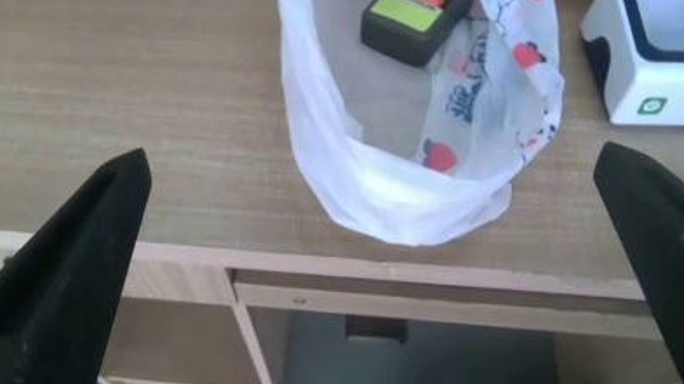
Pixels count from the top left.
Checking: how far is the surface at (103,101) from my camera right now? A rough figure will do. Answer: Roughly 18 in.
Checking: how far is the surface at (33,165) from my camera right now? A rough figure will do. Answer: Roughly 17 in.
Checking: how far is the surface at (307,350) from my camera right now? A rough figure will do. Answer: Roughly 43 in.
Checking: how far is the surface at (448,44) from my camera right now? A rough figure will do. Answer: Roughly 20 in.
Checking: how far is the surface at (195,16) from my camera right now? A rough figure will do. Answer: Roughly 20 in.
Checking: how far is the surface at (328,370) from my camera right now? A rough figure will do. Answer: Roughly 42 in.
